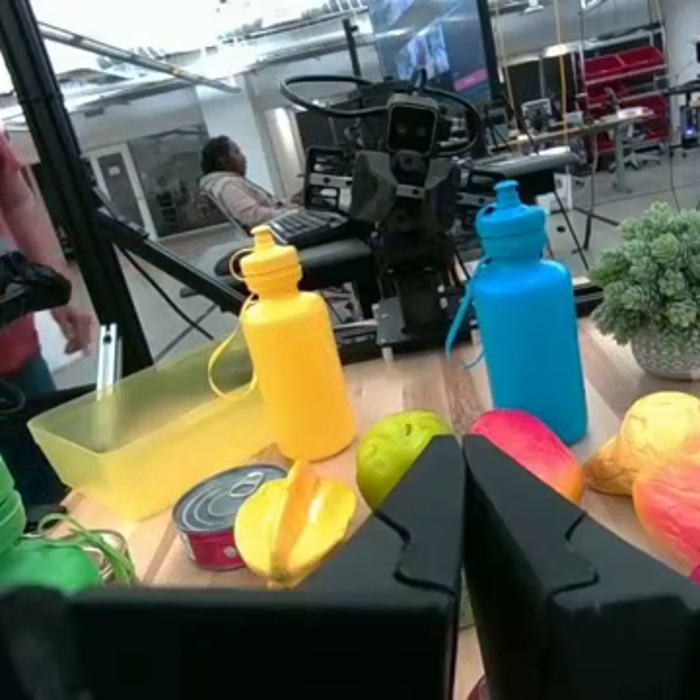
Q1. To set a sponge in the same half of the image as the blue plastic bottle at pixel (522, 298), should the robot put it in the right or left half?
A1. Right.

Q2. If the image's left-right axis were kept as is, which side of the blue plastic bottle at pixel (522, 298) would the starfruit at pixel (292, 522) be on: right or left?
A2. Left.

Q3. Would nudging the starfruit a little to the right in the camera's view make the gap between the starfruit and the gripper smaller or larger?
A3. Smaller.

